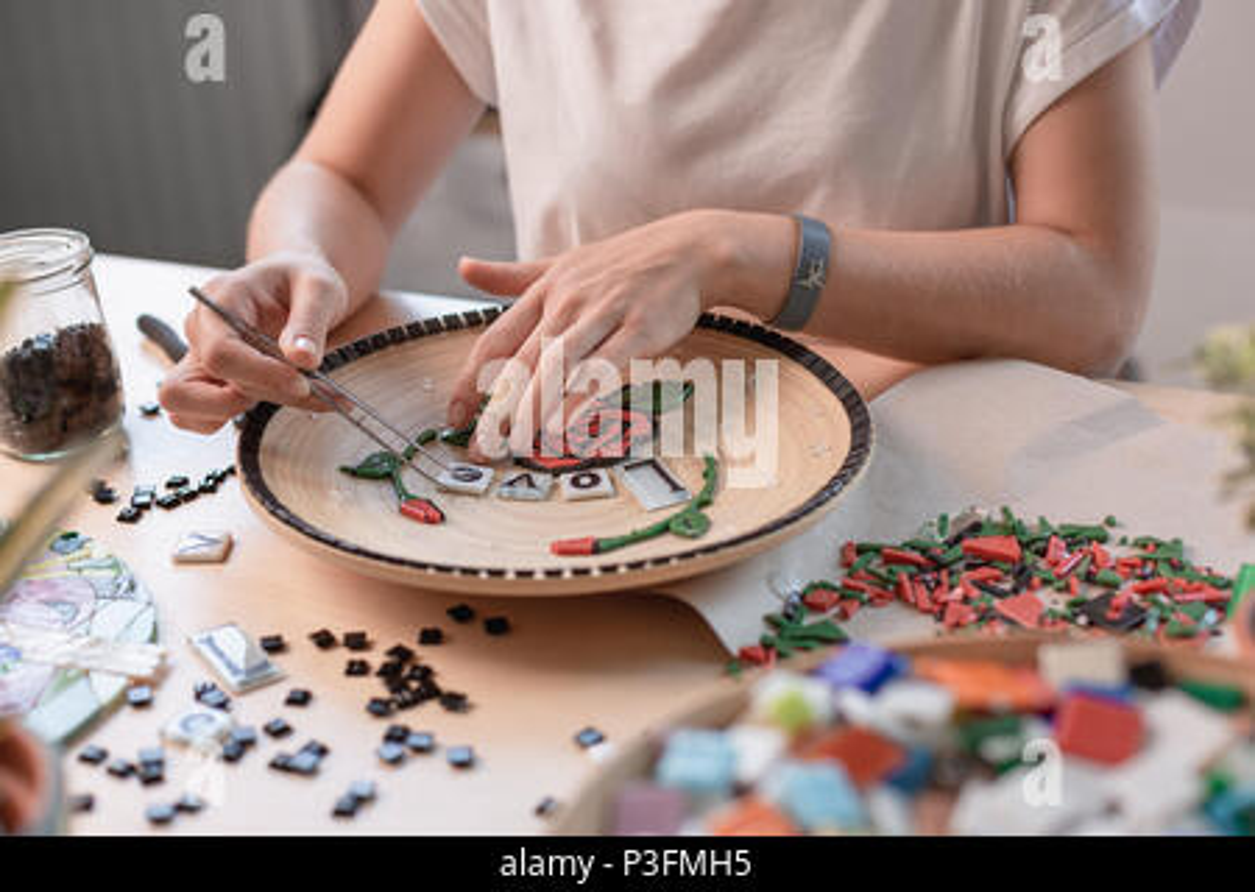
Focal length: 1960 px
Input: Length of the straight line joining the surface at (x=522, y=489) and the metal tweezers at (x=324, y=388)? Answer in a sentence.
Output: Measured in 3D, the distance from the surface at (x=522, y=489) to the metal tweezers at (x=324, y=388) is 10.8 cm.
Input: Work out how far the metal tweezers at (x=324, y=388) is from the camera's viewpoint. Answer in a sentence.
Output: The camera is separated from the metal tweezers at (x=324, y=388) by 90.4 cm.
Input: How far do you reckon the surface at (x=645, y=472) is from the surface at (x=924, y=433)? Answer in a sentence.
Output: A string stretched from the surface at (x=645, y=472) to the surface at (x=924, y=433) would measure 13.5 cm.
